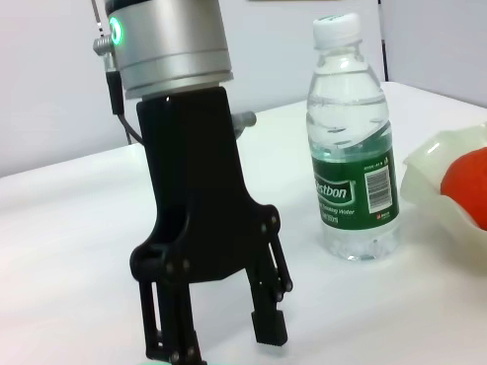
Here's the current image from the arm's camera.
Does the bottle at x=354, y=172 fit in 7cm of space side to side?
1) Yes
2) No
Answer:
1
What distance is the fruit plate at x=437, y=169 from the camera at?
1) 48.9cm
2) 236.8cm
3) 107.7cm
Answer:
1
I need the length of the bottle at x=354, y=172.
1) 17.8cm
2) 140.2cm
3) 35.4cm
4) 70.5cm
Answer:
1
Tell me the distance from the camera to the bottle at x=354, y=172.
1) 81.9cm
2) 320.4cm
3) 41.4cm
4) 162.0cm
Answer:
3
